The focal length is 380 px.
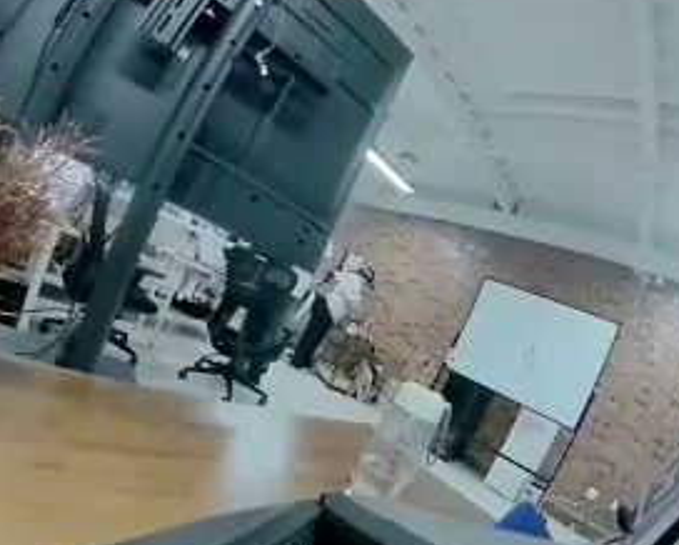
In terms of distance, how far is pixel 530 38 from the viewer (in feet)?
6.659

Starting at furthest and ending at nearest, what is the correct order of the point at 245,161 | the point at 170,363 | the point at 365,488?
the point at 170,363 > the point at 245,161 > the point at 365,488

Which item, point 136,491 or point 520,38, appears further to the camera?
point 520,38

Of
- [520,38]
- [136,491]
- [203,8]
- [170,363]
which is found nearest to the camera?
[136,491]

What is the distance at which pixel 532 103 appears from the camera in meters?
2.528

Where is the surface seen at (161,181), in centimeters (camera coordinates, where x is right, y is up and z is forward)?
(-27.5, 14.7, 55.0)

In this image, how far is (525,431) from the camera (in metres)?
2.921

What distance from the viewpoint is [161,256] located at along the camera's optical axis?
8.954ft

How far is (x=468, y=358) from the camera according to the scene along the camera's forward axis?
9.842 ft

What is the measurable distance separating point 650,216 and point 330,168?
3158 millimetres

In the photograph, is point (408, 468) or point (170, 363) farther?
point (170, 363)

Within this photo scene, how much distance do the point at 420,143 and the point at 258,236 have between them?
3.378m

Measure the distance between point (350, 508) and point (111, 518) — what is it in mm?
237

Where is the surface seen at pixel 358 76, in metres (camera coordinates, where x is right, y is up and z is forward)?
(0.048, 0.479, 0.880)

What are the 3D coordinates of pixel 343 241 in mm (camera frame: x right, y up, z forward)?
(50, 405, 4860)

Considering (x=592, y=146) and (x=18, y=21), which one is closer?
(x=18, y=21)

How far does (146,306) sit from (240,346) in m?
0.647

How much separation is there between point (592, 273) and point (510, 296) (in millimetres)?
1049

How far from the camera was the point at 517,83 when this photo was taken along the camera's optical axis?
245.7 cm

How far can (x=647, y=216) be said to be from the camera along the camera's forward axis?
2660mm

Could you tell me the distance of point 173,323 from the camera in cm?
332.6

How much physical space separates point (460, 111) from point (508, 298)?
1.574m

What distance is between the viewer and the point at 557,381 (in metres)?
2.566
